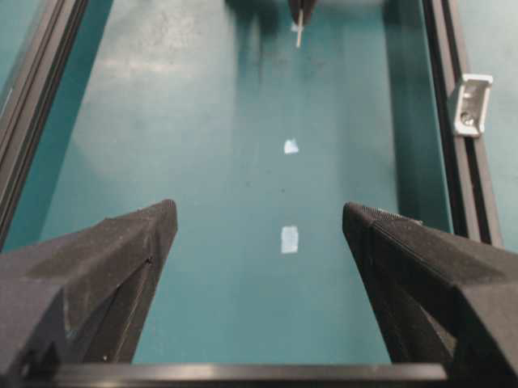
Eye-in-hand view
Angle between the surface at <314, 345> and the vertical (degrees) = 90 deg
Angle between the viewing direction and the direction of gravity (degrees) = 29 deg
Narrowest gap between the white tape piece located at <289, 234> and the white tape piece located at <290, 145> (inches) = 2.2 inches
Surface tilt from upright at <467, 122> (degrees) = 85 deg
